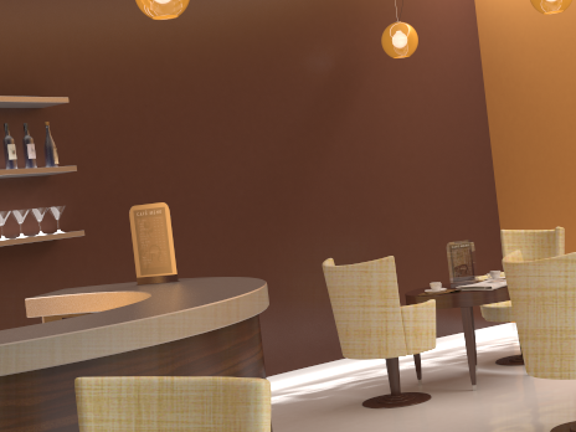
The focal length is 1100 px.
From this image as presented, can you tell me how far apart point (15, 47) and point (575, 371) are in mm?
4079

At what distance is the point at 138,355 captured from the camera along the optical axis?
388 centimetres

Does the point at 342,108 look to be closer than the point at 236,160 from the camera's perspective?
No

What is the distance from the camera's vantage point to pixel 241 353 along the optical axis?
4427mm

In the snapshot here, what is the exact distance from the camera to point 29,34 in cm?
733

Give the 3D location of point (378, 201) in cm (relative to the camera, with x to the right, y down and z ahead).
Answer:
(77, -12, 936)

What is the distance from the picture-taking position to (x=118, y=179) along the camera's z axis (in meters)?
7.81

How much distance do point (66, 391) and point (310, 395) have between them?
460 centimetres

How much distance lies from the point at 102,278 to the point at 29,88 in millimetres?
1371

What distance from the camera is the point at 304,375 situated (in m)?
8.97

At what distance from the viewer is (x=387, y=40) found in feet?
28.8

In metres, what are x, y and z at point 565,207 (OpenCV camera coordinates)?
(2.36, -0.07, 9.24)

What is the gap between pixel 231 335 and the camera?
14.3 feet

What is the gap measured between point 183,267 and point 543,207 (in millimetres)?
3305

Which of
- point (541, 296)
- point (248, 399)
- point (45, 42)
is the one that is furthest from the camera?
point (45, 42)

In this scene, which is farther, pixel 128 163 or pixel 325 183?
pixel 325 183

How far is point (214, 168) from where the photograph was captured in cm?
842

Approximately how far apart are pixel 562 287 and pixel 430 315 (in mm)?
1759

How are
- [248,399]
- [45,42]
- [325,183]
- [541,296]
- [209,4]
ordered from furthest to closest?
[325,183] > [209,4] > [45,42] > [541,296] > [248,399]

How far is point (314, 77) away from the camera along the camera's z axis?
9.07m

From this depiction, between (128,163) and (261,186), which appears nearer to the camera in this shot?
(128,163)

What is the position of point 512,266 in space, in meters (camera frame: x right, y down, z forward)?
(1.20, 0.27, 5.85)

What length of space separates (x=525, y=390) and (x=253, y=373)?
10.9 feet
